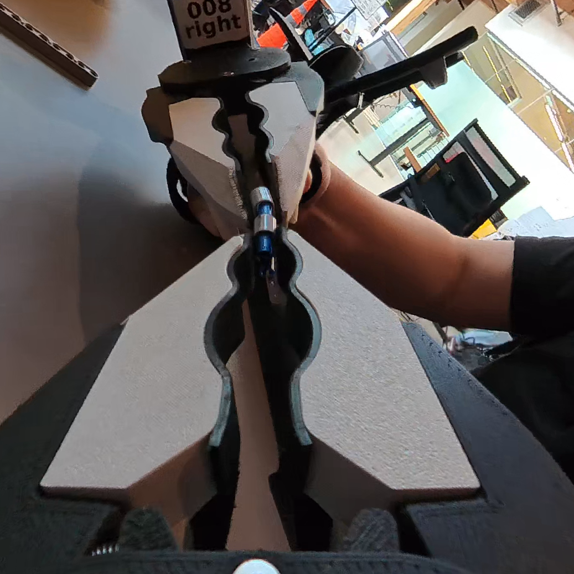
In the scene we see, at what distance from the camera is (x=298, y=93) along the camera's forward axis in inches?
8.29

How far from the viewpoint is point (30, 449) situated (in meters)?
0.069

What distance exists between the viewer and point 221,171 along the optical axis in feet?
0.545

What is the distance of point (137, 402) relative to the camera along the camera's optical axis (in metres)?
0.077

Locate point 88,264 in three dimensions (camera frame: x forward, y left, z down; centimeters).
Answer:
(19.9, 9.2, -1.1)

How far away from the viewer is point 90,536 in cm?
5.8

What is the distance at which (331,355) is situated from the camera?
0.088 m

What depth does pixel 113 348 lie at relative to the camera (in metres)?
0.088

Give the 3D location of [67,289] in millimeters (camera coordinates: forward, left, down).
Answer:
(183, 93, 1)

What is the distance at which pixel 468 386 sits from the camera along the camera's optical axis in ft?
0.270

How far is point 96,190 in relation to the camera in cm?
23.1
